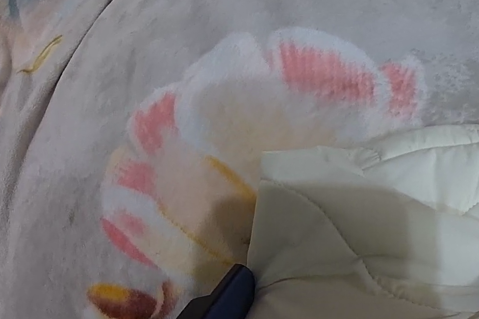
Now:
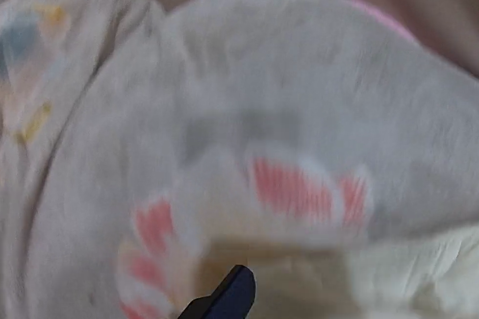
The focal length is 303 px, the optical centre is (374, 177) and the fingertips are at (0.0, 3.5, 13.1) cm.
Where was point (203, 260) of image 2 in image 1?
[206, 155]
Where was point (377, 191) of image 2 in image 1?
[430, 80]
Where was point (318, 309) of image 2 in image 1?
[357, 207]
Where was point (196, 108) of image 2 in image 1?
[215, 6]
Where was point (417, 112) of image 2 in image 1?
[467, 15]
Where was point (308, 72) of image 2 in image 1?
out of view
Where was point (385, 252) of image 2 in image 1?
[448, 136]
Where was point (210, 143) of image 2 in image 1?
[228, 34]
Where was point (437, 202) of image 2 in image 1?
out of view
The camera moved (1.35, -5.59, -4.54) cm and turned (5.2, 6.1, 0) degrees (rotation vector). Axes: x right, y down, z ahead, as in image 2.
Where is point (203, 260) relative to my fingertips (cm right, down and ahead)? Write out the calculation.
Same point in image 1: (206, 155)
Lens distortion: too large to triangulate
Depth by eye ≈ 17.7 cm
Right of the camera ≈ -11.6 cm
Down from the camera ≈ 5.6 cm
From the fingertips = (right, down, depth) - fingertips = (-11.6, 5.6, 17.7) - (0.0, 3.5, 13.1) = (-11.6, 2.1, 4.6) cm
Is that point where the fingertips would close? no
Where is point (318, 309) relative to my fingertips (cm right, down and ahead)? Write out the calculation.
Same point in image 1: (357, 207)
Lens distortion: too large to triangulate
Depth by eye ≈ 18.1 cm
Right of the camera ≈ -3.6 cm
Down from the camera ≈ 8.6 cm
From the fingertips = (right, down, depth) - fingertips = (-3.6, 8.6, 18.1) - (0.0, 3.5, 13.1) = (-3.6, 5.1, 5.0) cm
Is that point where the fingertips would close? no
